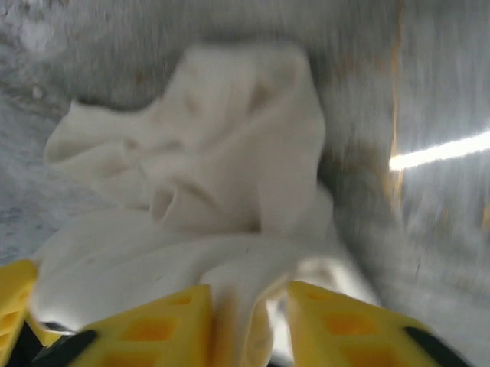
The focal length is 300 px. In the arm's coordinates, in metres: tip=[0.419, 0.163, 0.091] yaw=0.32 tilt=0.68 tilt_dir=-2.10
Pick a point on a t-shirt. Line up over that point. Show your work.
T-shirt: pixel (214, 176)
Spot straight below the gripper: (249, 296)
Offset right in the picture ≈ -0.045 m
Offset up in the picture ≈ -0.012 m (as if seen from straight overhead; perspective puts the point's pixel above the landing spot)
Picture right, in the arm's axes = (cos(yaw), sin(yaw)) = (cos(0.32), sin(0.32)) = (0.949, 0.315)
Picture up, in the arm's axes = (-sin(yaw), cos(yaw)) = (-0.315, 0.949)
Move = offset right × picture right + offset up × picture up = -0.045 × (0.949, 0.315) + (-0.012) × (-0.315, 0.949) = (-0.039, -0.026) m
New position = tip + move = (0.419, 0.163) + (-0.039, -0.026) = (0.380, 0.137) m
Length of the move = √((-0.039)² + (-0.026)²) = 0.047 m
Lined up before moving (within 0.02 m)? 0.047 ≥ 0.02, so no
